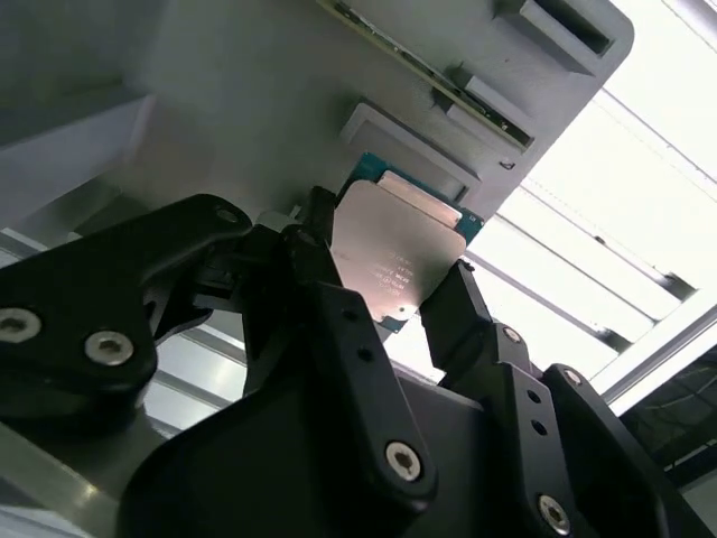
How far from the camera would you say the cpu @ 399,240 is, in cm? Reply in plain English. Along the camera's viewing axis, the cpu @ 399,240 is 13.9 cm out.
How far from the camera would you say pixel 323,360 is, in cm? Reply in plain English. Along the camera's viewing axis, pixel 323,360 is 7.6 cm out.
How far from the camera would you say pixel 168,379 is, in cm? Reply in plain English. Along the camera's viewing axis, pixel 168,379 is 25.3 cm out.
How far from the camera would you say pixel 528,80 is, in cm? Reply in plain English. Along the camera's viewing axis, pixel 528,80 is 16.4 cm out.
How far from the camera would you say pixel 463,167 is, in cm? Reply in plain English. Along the camera's viewing axis, pixel 463,167 is 17.4 cm out.
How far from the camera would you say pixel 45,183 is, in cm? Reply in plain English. Along the camera's viewing axis, pixel 45,183 is 12.8 cm out.
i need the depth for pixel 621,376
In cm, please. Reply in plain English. Seen from the camera, pixel 621,376 lies at a depth of 24.4 cm.
